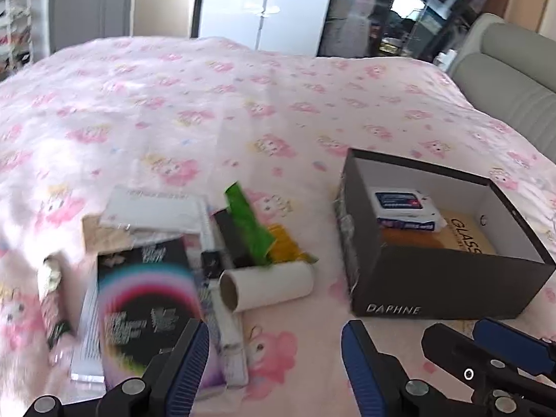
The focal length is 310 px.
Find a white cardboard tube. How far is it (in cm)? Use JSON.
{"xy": [258, 285], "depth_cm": 31.3}
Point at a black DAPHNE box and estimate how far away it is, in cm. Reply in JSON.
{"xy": [391, 280], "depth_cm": 33.1}
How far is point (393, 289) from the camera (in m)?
0.34
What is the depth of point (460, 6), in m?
1.40
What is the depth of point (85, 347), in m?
0.25
